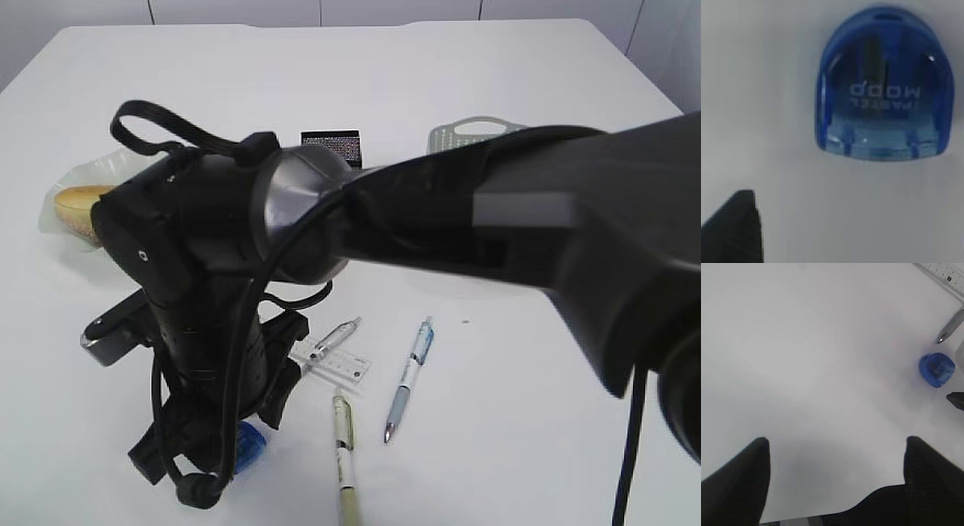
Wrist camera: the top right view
In reality, the blue pencil sharpener at (886, 92) is 0.035m wide.
The blue pencil sharpener at (886, 92) lies at roughly 0.134m from the camera.
